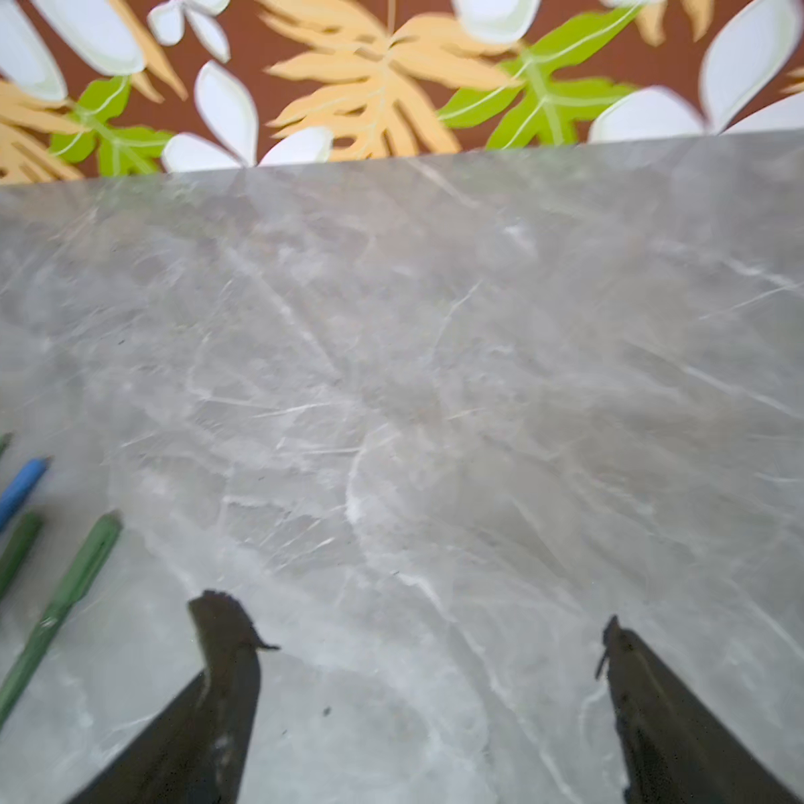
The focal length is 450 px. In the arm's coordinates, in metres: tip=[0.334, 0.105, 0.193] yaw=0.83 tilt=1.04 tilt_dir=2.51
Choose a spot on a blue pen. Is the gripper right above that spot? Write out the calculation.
Blue pen: at (13, 498)
Spot straight below the gripper: (487, 686)
Error right in the picture ≈ -0.362 m
Error up in the picture ≈ 0.125 m
Picture right, in the arm's axes = (cos(yaw), sin(yaw)) = (cos(0.83), sin(0.83)) = (0.675, 0.738)
Picture up, in the arm's axes = (-sin(yaw), cos(yaw)) = (-0.738, 0.675)
Move = error right · picture right + error up · picture up = -0.362 · (0.675, 0.738) + 0.125 · (-0.738, 0.675) = (-0.337, -0.183) m
New position = tip + move = (0.334, 0.105) + (-0.337, -0.183) = (-0.003, -0.078) m
Distance to move = √((-0.337)² + (-0.183)²) = 0.383 m
Lined up (within 0.02 m)? 0.383 ≥ 0.02, so no
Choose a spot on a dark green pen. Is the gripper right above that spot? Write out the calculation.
Dark green pen: at (93, 551)
Spot straight below the gripper: (487, 686)
Error right in the picture ≈ -0.281 m
Error up in the picture ≈ 0.085 m
Picture right, in the arm's axes = (cos(yaw), sin(yaw)) = (cos(0.83), sin(0.83)) = (0.675, 0.738)
Picture up, in the arm's axes = (-sin(yaw), cos(yaw)) = (-0.738, 0.675)
Move = error right · picture right + error up · picture up = -0.281 · (0.675, 0.738) + 0.085 · (-0.738, 0.675) = (-0.252, -0.150) m
New position = tip + move = (0.334, 0.105) + (-0.252, -0.150) = (0.082, -0.045) m
Distance to move = √((-0.252)² + (-0.150)²) = 0.293 m
Lined up (within 0.02 m)? 0.293 ≥ 0.02, so no
